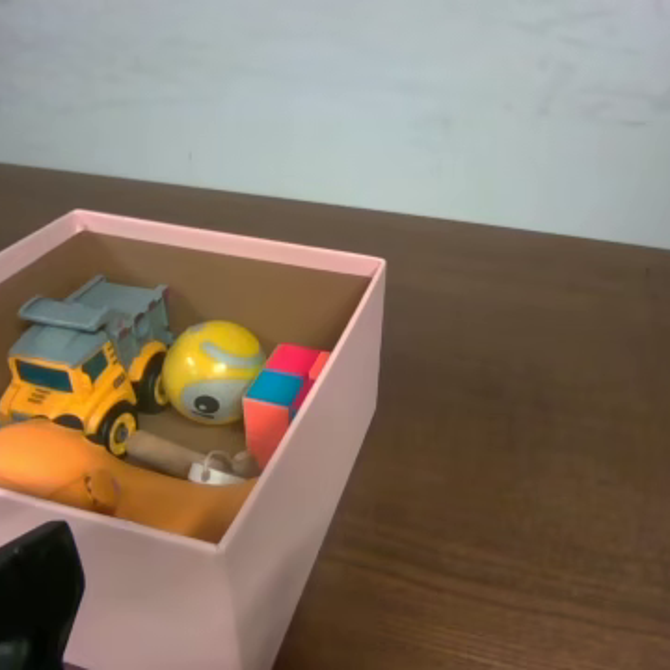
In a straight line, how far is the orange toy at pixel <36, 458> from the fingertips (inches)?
7.5 in
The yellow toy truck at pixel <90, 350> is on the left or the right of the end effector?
Left
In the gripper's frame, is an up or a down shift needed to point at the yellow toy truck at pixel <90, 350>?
Down
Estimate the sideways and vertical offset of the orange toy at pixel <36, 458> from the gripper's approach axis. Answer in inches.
5.2 in to the left; 2.8 in down
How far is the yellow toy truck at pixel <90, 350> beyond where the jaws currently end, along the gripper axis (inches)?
7.6 in
